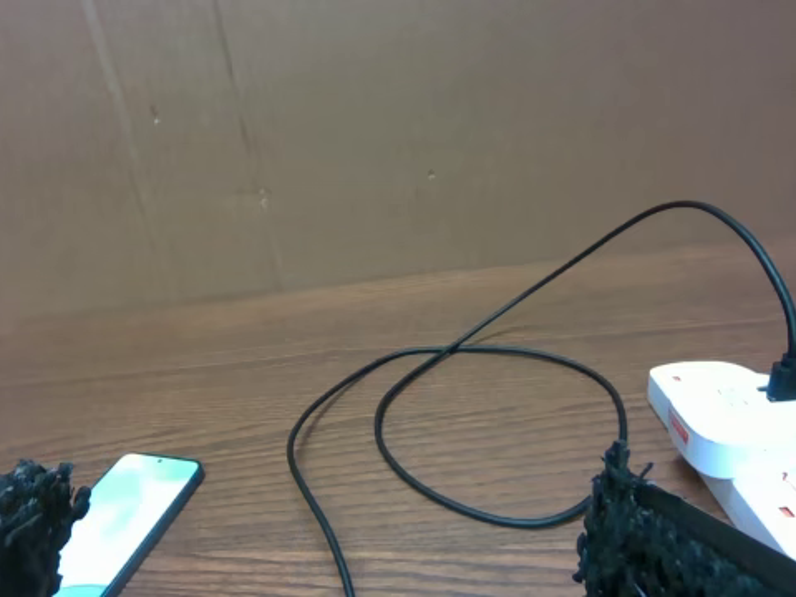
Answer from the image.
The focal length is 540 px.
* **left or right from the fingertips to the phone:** left
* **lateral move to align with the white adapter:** right: 20.8 cm
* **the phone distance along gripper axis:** 20.6 cm
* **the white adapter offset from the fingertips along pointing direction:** 13.6 cm
